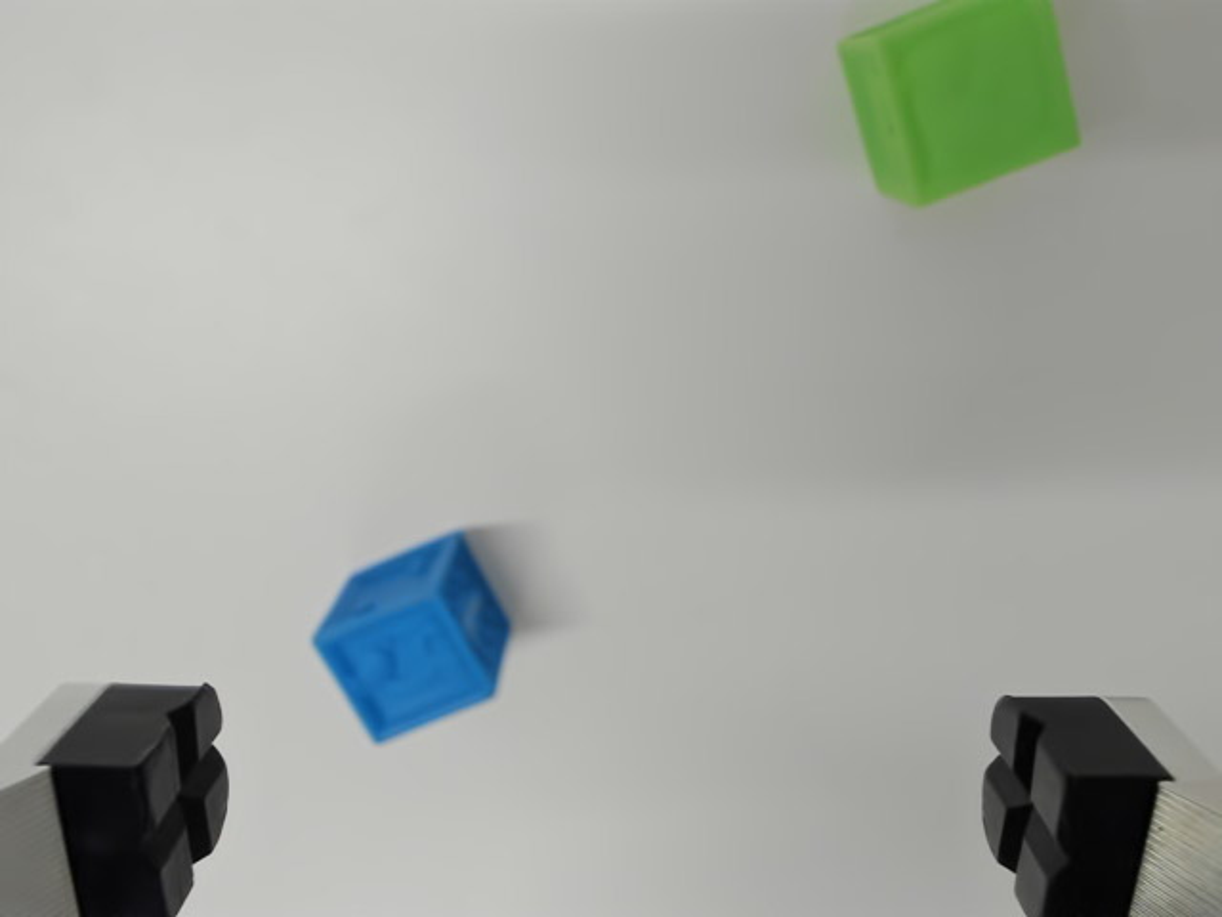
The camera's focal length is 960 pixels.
right or left: where does the green cube @ column 957, row 85 have to go to get to the smaller-looking blue cube @ column 413, row 635? Left
Is the smaller-looking blue cube @ column 413, row 635 too wide to grasp if the fingers open to 3 centimeters? Answer yes or no. Yes
On the screen, to get to the smaller-looking blue cube @ column 413, row 635, which vertical direction does the green cube @ column 957, row 85 need to take? Down
